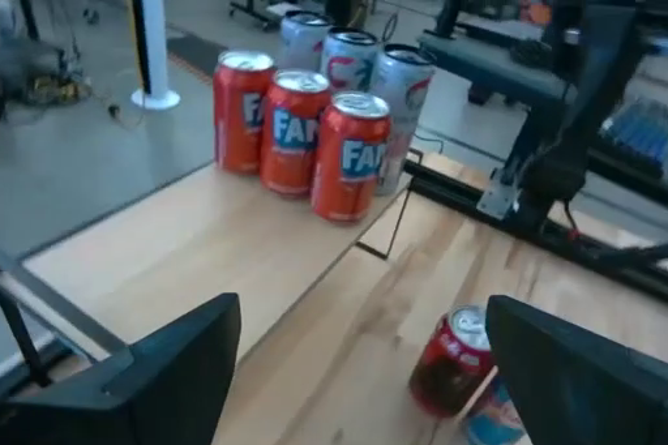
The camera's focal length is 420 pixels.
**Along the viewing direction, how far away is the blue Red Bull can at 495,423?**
around 39.8 centimeters

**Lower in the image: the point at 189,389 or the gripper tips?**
the point at 189,389

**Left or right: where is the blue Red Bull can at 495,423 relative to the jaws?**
right

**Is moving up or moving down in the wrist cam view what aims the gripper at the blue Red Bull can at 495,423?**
down

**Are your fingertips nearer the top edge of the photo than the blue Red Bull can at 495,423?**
yes

